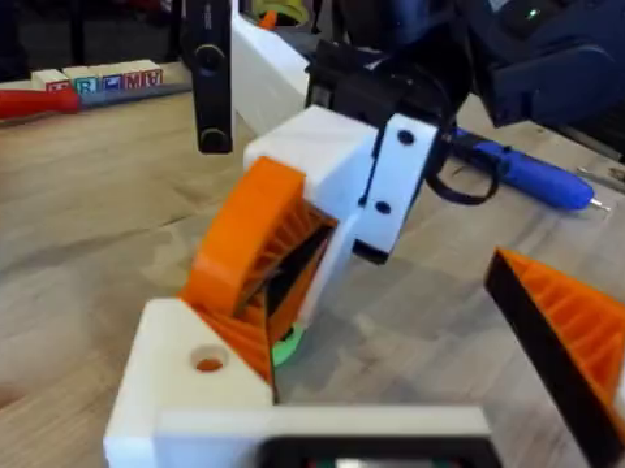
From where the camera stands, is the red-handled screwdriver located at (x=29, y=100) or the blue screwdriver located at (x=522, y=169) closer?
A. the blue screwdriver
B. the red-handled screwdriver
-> B.
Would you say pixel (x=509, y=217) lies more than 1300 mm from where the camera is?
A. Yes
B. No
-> B.
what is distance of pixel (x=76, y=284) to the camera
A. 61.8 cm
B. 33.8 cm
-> B.
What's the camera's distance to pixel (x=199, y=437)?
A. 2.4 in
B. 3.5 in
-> B.
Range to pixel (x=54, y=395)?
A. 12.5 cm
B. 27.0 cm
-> B.
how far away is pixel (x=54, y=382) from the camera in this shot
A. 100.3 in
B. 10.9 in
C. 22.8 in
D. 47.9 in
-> B.
